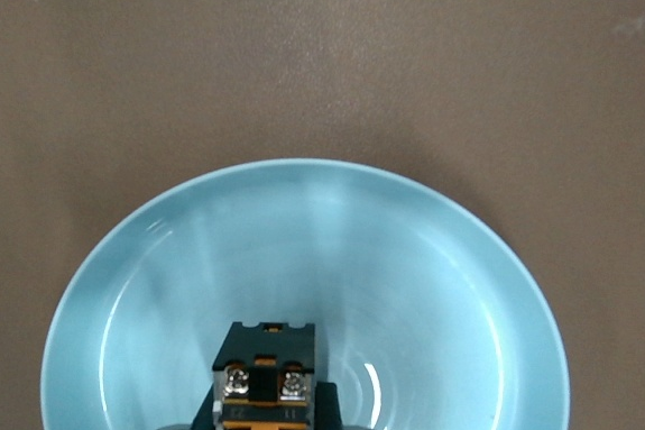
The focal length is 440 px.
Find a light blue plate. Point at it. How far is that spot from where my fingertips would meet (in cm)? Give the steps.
Where the fingertips would meet: at (272, 423), depth ≈ 16.4 cm
Light blue plate: at (442, 348), depth ≈ 16.3 cm
Ahead = object depth - fingertip depth = 16.3 - 16.4 = -0.1 cm
Right of the fingertips ≈ 6.4 cm
Down from the fingertips ≈ -2.8 cm
Straight-line distance = √(ahead² + right² + down²) = √((-0.1)² + 6.4² + (-2.8)²) = 7.0 cm
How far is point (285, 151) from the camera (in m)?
0.156
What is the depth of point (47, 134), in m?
0.157
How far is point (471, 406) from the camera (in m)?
0.167
